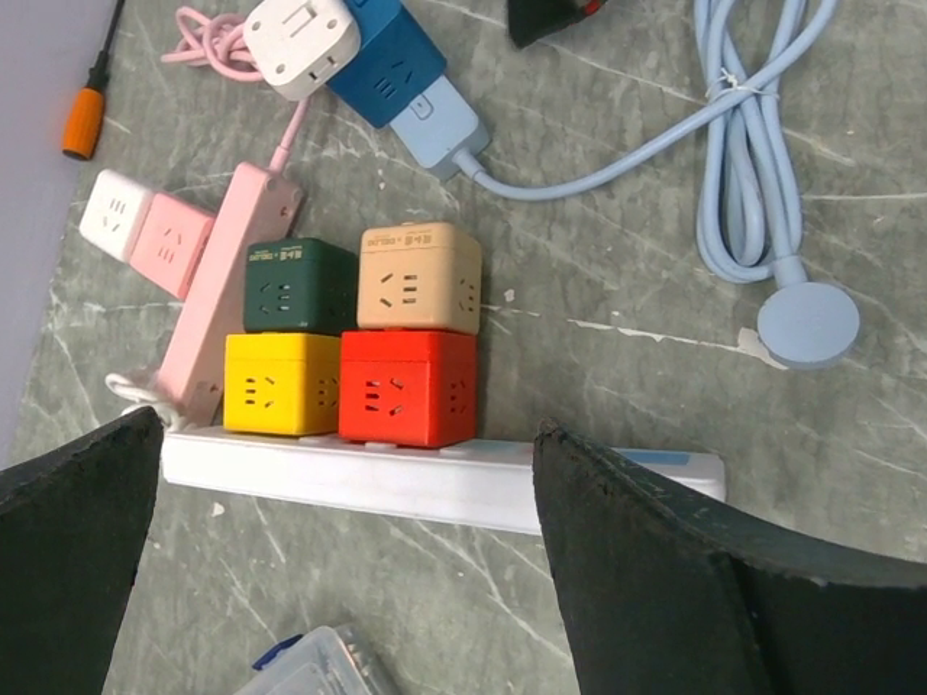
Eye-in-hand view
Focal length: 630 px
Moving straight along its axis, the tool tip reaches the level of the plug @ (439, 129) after 26.2 cm.
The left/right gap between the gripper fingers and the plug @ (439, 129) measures 4.4 cm to the right.
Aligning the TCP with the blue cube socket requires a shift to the right.
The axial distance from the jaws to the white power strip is 5.2 cm.
